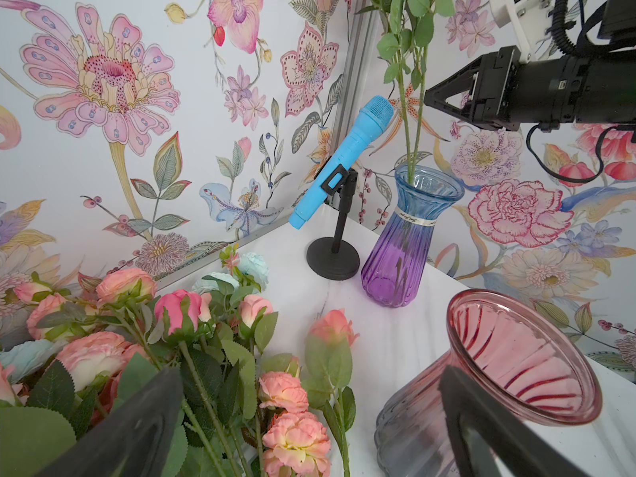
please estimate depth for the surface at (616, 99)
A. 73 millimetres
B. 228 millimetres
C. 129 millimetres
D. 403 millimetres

B

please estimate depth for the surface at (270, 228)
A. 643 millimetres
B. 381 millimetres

A

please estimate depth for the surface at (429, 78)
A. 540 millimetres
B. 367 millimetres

A

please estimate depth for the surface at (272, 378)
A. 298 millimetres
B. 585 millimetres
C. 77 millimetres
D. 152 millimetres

A

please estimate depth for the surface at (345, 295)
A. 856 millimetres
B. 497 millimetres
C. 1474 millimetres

B

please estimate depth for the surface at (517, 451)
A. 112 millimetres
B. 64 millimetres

B

